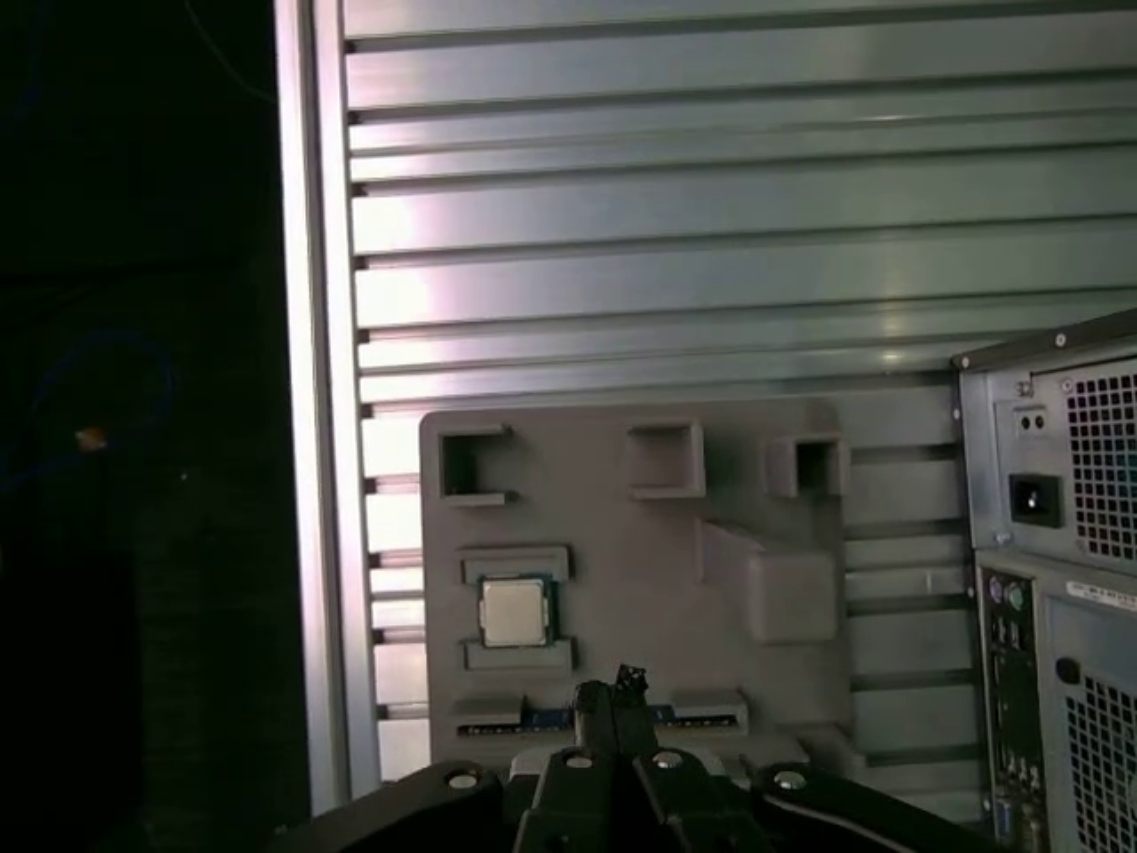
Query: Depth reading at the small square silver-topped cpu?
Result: 354 mm
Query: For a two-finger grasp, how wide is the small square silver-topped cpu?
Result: 34 mm
